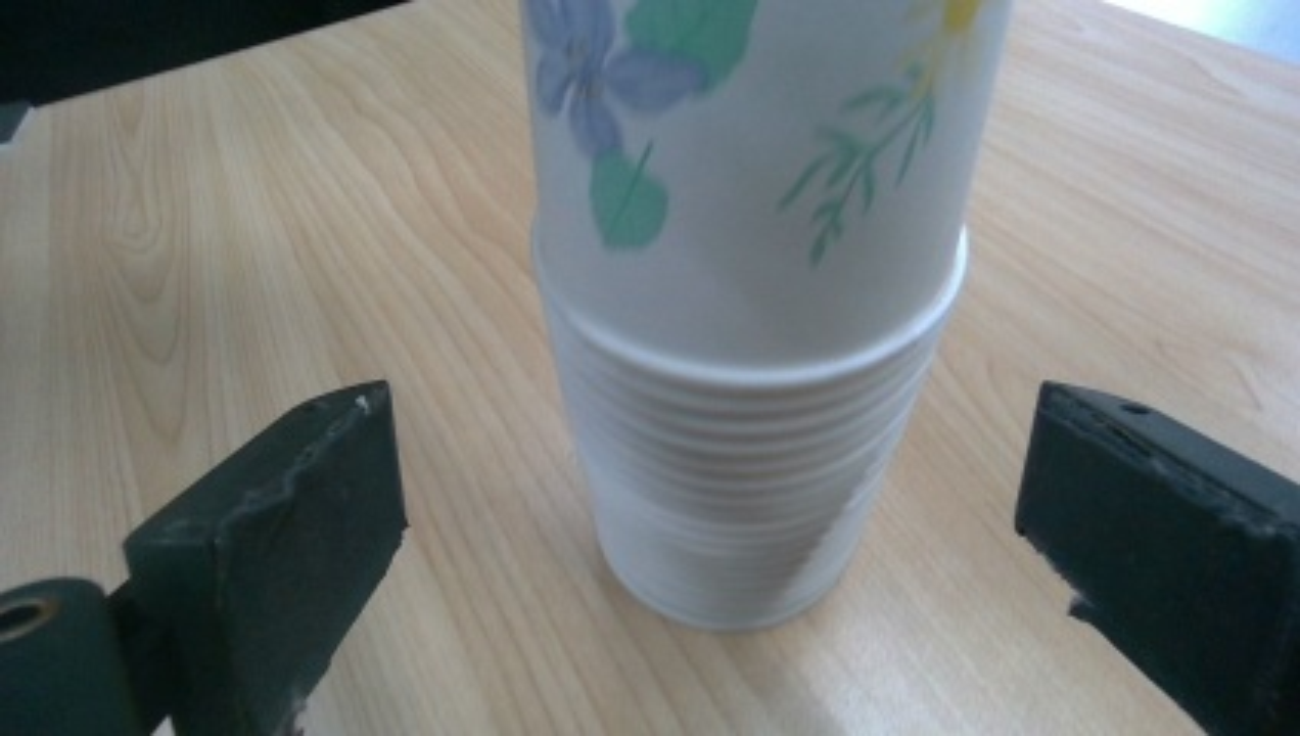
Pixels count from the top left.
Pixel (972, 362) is 0.0 cm above the table.
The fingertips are 7.9 cm off the table.
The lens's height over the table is 17.0 cm.
